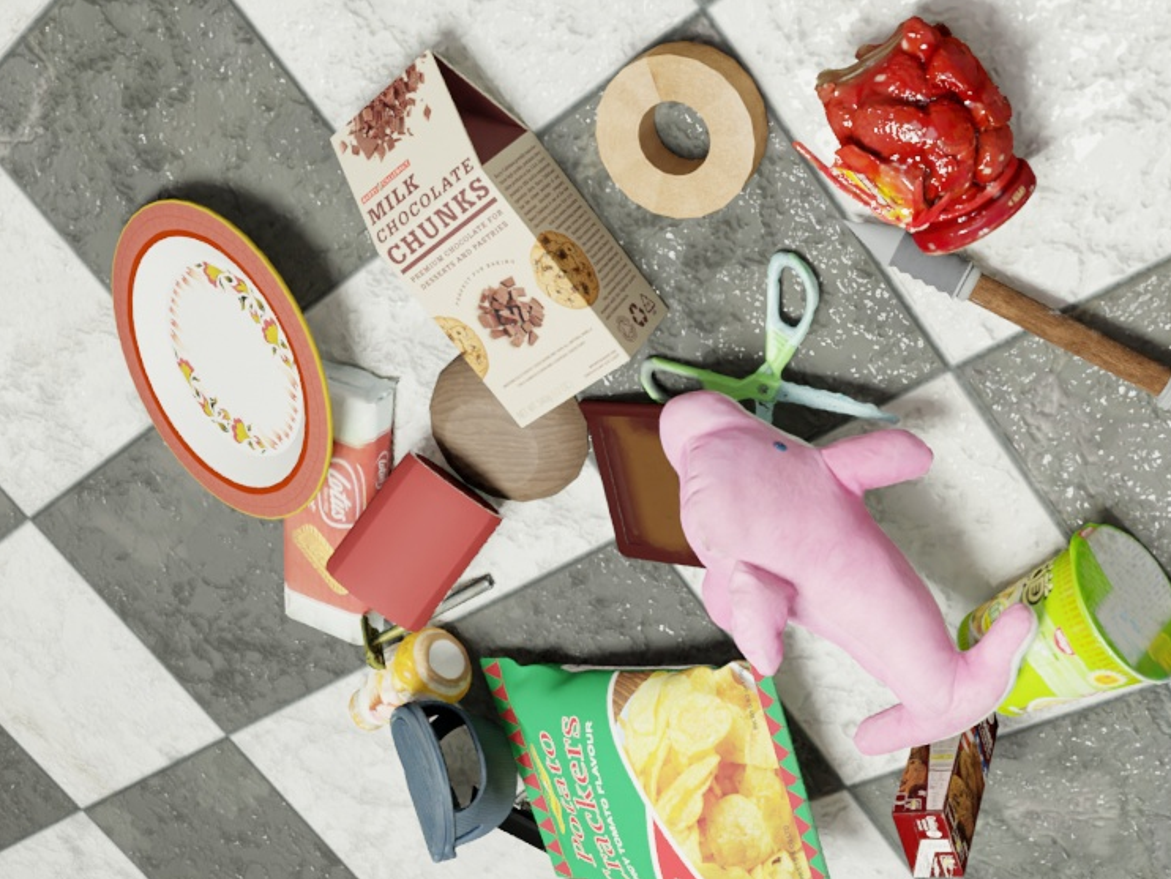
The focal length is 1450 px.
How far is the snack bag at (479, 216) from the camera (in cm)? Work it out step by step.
Edge pixels: (377, 94), (603, 377)
Real size ≈ 21.8 cm
Size in the image = √((603 − 377)² + (377 − 94)²) = 362 px
Depth = focal length × real size ÷ size in the image = 1450 × 21.8 ÷ 362 = 87.3 cm
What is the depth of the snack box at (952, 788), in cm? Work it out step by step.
Edge pixels: (988, 718), (951, 877)
Real size ≈ 10.4 cm
Size in the image = √((988 − 951)² + (877 − 718)²) = 163 px
Depth = focal length × real size ÷ size in the image = 1450 × 10.4 ÷ 163 = 92.5 cm
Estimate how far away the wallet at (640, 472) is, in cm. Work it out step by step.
Edge pixels: (618, 399), (659, 562)
Real size ≈ 11.0 cm
Size in the image = √((659 − 618)² + (562 − 399)²) = 168 px
Depth = focal length × real size ÷ size in the image = 1450 × 11.0 ÷ 168 = 94.9 cm
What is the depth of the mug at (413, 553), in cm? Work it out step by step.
Edge pixels: (457, 479), (365, 607)
Real size ≈ 10.9 cm
Size in the image = √((457 − 365)² + (607 − 479)²) = 158 px
Depth = focal length × real size ÷ size in the image = 1450 × 10.9 ÷ 158 = 100.0 cm
